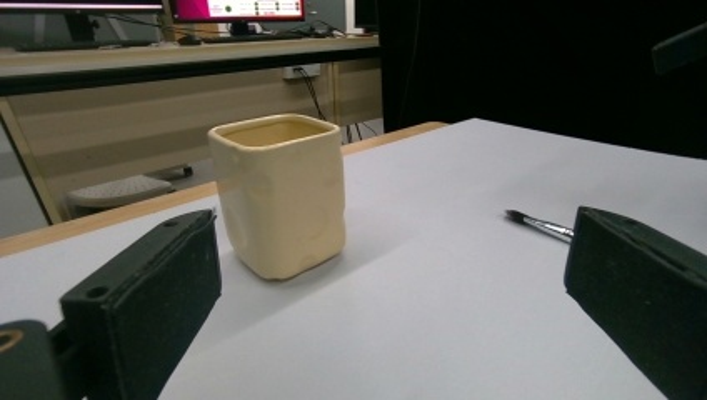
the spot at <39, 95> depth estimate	1087 mm
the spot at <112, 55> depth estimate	1098 mm
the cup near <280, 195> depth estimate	244 mm
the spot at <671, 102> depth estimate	884 mm
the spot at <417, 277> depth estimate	283 mm
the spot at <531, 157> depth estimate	516 mm
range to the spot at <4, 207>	1090 mm
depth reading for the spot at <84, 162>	1216 mm
